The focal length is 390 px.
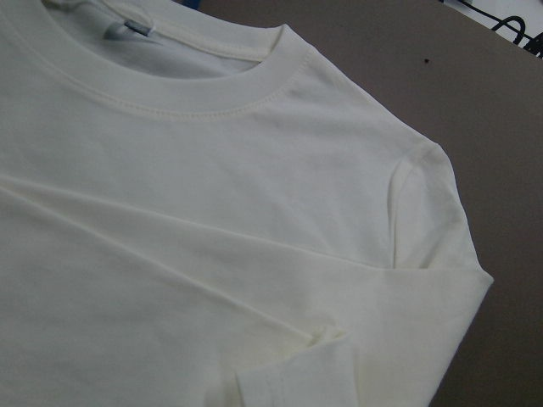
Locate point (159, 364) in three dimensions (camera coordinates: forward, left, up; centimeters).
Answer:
(17.9, 5.2, -7.4)

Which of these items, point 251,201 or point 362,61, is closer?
point 251,201

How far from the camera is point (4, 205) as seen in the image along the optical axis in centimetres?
17.5

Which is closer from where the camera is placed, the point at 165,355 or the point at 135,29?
the point at 165,355

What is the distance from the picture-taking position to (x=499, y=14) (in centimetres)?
58.7

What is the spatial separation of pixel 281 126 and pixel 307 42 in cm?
7.4

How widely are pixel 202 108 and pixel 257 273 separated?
100 mm

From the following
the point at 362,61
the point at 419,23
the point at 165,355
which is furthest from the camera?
the point at 419,23

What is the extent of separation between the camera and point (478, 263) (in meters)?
0.268

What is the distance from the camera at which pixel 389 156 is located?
0.899 ft

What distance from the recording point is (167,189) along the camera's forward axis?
206 millimetres

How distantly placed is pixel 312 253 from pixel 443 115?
0.170 meters

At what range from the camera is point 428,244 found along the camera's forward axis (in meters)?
0.262

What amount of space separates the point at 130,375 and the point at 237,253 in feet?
0.247

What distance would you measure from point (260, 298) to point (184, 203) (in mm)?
64

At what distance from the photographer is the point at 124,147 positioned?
205 mm

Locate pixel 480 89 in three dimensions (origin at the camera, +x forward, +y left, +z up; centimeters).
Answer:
(33.8, -18.0, 9.8)

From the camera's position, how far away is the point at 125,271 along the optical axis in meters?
0.186

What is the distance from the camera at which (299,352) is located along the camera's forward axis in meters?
0.205

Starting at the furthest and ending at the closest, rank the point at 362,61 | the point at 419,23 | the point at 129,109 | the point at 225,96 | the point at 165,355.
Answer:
the point at 419,23 > the point at 362,61 > the point at 225,96 > the point at 129,109 > the point at 165,355

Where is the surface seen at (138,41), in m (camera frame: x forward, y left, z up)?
(0.227, 0.078, 0.093)

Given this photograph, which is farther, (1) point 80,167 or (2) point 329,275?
(2) point 329,275

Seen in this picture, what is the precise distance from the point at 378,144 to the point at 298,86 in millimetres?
69
